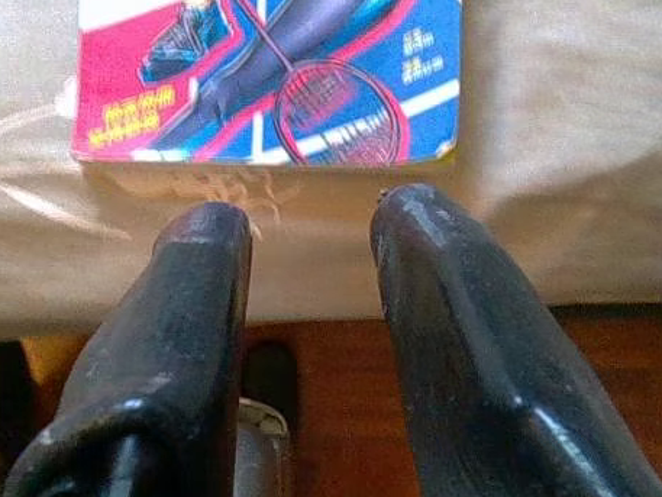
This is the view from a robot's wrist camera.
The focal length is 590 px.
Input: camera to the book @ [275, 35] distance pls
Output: ~22.4 cm
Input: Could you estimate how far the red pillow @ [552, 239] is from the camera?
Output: Not in this picture
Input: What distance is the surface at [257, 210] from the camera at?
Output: ~23.6 cm
